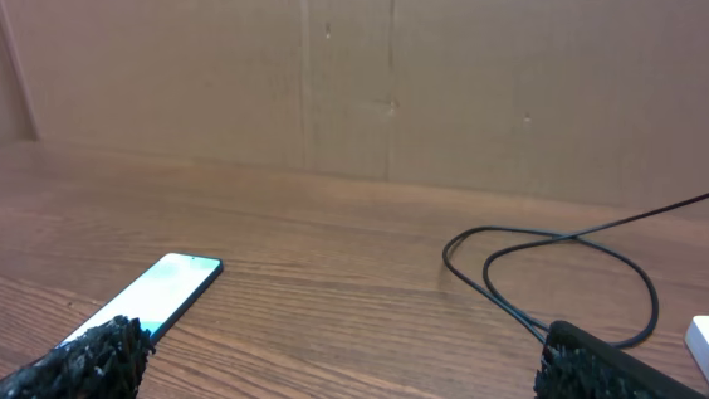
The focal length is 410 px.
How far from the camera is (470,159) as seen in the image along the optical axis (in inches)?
23.71

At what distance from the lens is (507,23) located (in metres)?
0.520

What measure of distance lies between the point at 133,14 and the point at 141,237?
0.437m

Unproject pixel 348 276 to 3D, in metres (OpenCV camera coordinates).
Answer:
(-0.006, 0.080, 0.430)

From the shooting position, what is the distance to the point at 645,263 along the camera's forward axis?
43.8 cm

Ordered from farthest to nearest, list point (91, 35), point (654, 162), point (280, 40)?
point (91, 35), point (280, 40), point (654, 162)

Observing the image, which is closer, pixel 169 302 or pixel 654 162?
pixel 169 302

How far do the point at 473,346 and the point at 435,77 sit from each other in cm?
37.7

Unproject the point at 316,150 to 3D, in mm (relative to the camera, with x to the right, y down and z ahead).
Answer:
(-65, -82, 683)

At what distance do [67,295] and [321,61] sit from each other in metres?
0.447

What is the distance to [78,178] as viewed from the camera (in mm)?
701

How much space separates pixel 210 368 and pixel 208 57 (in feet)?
1.768

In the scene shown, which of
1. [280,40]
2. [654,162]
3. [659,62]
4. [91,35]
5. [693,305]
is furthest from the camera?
[91,35]

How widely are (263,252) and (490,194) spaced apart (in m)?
0.339

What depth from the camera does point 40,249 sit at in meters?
0.490

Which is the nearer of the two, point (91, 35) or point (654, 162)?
point (654, 162)

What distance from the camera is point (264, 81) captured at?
667 mm

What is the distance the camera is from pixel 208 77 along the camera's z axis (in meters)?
0.701

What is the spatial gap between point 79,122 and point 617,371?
40.24 inches

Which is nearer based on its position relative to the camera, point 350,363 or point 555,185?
point 350,363

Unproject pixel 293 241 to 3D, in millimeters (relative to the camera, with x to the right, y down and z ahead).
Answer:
(-74, 50, 496)

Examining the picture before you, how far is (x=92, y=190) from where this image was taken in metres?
0.653

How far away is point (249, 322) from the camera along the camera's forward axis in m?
0.370
